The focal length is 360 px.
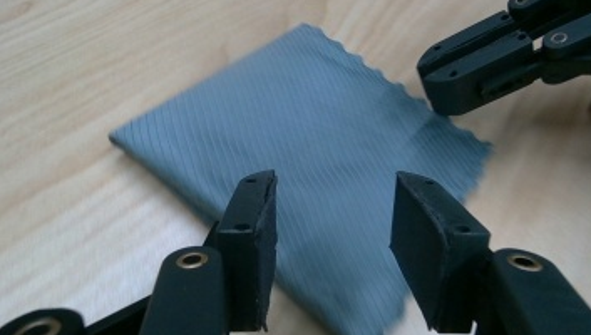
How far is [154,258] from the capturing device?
0.127 m

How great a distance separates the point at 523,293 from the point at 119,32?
0.696 feet

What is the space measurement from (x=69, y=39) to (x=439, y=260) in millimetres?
204

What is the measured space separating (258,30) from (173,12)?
50 mm

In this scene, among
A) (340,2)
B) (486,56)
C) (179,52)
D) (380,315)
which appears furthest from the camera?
(340,2)

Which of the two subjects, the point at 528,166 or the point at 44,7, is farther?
the point at 44,7

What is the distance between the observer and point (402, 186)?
0.293 feet

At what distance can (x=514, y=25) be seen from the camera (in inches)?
5.92

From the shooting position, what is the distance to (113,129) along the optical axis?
15.8cm

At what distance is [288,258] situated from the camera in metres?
0.115

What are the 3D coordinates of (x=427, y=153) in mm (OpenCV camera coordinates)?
(61, -6, 167)

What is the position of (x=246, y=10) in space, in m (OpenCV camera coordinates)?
(-0.029, -0.095, 0.223)

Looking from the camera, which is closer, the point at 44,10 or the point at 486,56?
the point at 486,56

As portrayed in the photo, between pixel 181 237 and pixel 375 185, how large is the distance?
8.0cm

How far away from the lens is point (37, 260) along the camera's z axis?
0.399 feet

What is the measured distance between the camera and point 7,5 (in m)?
0.198

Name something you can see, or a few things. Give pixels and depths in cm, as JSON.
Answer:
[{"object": "cloth", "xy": [312, 123], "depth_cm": 17.0}]

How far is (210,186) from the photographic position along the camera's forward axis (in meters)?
0.137
